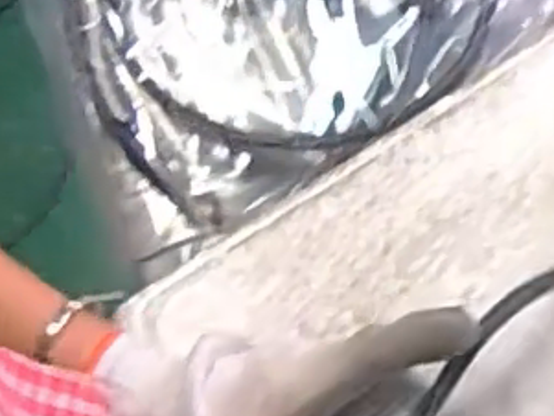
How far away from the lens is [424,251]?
0.513m

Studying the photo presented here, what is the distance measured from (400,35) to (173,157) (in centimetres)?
13.9

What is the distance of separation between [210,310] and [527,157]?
0.173m

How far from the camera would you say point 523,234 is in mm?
510

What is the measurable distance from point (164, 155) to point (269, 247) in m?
0.089

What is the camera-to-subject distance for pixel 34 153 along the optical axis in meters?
1.494

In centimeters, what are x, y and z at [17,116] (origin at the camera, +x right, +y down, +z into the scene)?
(-36.1, -13.0, 149.6)

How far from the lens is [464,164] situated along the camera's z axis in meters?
0.518

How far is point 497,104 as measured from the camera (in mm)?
524

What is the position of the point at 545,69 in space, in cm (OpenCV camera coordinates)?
(13.9, -7.2, 52.6)

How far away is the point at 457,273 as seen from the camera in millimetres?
513

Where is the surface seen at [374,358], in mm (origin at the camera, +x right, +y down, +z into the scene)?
(40, 60, 431)

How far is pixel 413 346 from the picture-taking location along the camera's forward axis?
1.423 feet

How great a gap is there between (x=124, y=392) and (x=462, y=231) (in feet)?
0.589

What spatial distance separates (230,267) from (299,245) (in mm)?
35

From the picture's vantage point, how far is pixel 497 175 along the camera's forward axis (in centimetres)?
51.6

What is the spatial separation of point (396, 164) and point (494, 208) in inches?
2.10

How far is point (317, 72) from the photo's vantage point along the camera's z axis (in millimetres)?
594
